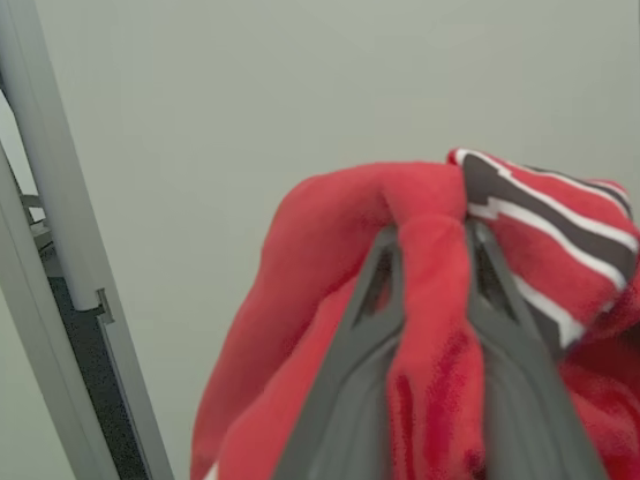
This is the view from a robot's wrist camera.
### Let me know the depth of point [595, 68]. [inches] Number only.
34.7

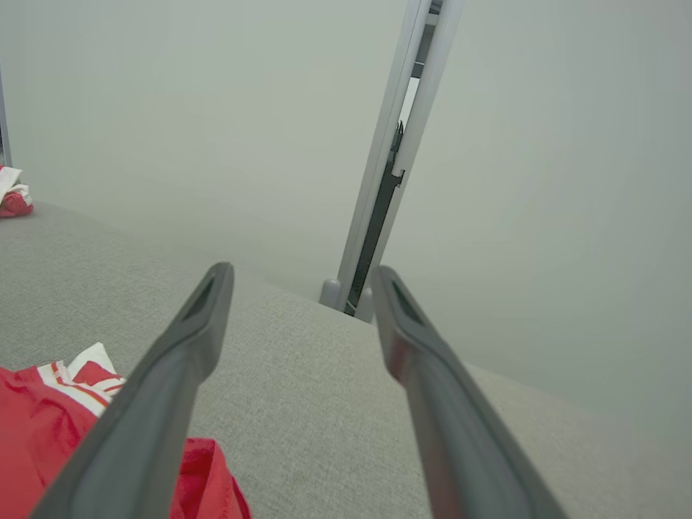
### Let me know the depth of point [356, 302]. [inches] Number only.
31.7

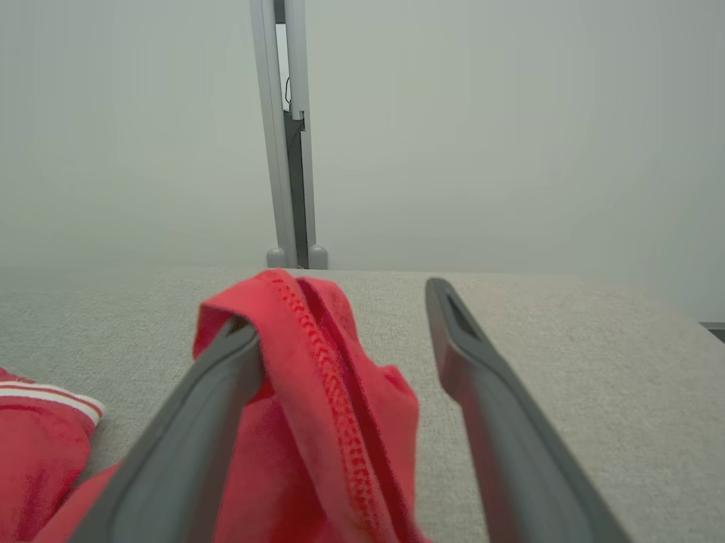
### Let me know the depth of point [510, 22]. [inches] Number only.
22.1

